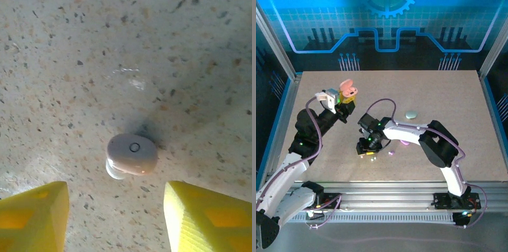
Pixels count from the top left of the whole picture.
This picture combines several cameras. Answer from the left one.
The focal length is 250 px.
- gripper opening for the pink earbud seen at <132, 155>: 21 millimetres
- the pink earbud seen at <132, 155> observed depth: 99 millimetres
